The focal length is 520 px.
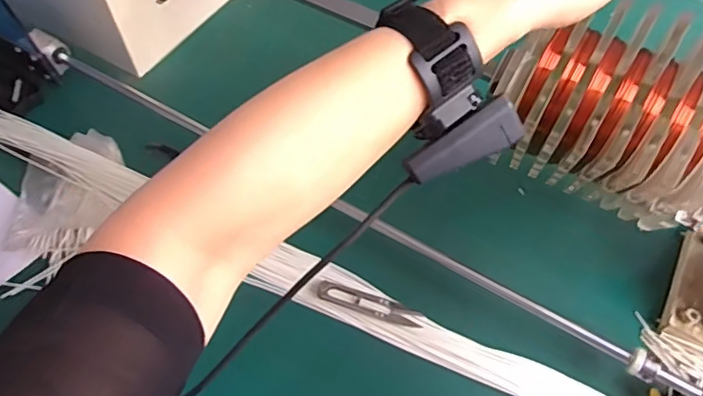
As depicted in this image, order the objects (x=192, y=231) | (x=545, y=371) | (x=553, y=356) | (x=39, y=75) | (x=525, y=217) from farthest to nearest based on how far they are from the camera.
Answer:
1. (x=39, y=75)
2. (x=525, y=217)
3. (x=553, y=356)
4. (x=545, y=371)
5. (x=192, y=231)

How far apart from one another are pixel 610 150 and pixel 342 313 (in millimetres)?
319

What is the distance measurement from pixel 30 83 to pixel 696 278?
77.0 centimetres

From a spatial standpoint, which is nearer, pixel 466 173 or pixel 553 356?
pixel 553 356

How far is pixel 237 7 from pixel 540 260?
21.21 inches

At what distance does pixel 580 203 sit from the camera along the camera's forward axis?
0.55 meters

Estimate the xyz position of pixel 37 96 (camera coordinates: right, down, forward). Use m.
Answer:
(-0.381, -0.123, 0.636)

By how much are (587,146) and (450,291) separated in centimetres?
21.4

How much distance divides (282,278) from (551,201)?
0.30 meters

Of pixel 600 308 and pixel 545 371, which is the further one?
pixel 600 308

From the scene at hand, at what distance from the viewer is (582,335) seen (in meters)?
0.48

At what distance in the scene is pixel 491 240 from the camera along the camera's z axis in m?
0.61

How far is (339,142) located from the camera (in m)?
0.25

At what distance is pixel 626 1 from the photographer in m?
0.52

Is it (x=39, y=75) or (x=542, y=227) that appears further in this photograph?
(x=39, y=75)

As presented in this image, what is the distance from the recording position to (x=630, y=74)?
362 millimetres

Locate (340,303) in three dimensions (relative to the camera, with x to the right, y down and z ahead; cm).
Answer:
(-1.0, 10.1, 50.3)

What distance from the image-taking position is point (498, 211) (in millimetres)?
601

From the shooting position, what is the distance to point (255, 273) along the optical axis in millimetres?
494

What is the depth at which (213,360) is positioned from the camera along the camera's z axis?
1.534ft

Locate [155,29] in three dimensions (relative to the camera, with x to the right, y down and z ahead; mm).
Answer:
(-248, -214, 663)

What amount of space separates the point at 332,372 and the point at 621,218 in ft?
1.07

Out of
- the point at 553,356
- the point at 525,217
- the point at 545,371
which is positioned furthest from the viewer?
the point at 525,217
